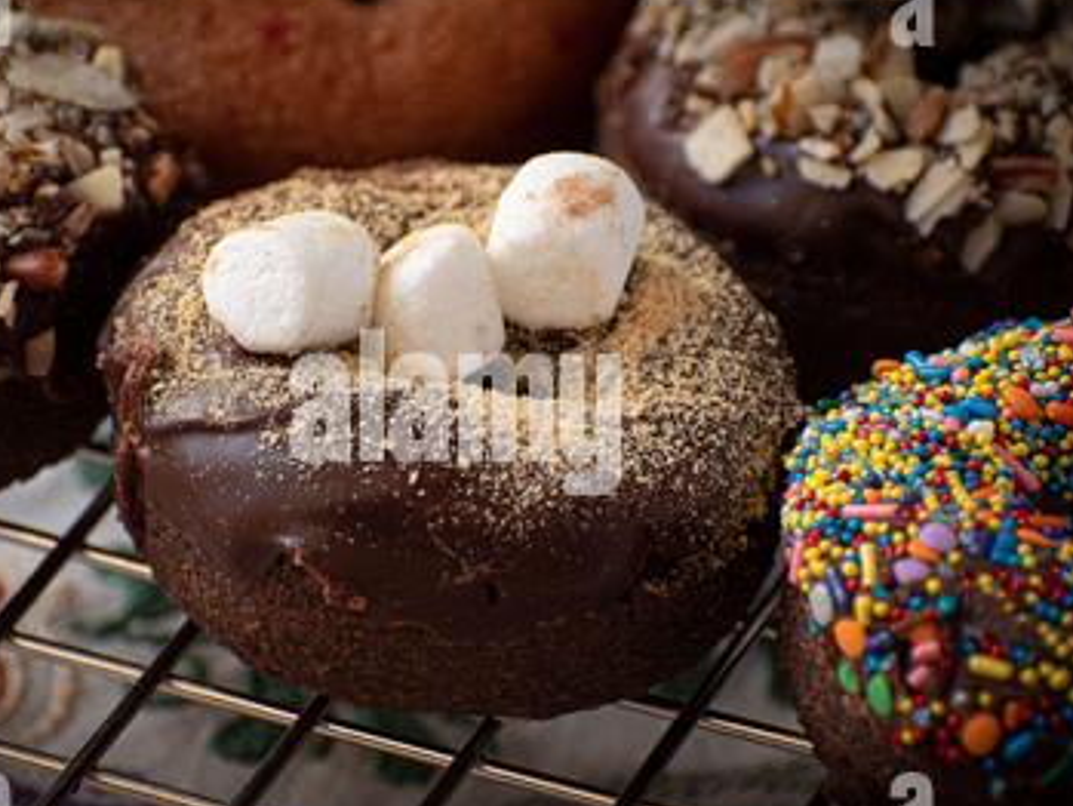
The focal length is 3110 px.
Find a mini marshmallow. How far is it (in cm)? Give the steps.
Location: (564, 241)
Endpoints: (539, 327), (591, 155)
Size in the image = sqrt((591 - 539)^2 + (327 - 155)^2) = 180 px
True size ≈ 1.7 cm
Distance = focal length * true size / size in the image = 3110 * 1.7 / 180 = 29.4 cm
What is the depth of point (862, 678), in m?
0.27
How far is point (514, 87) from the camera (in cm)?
36.0
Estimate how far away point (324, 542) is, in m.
0.28
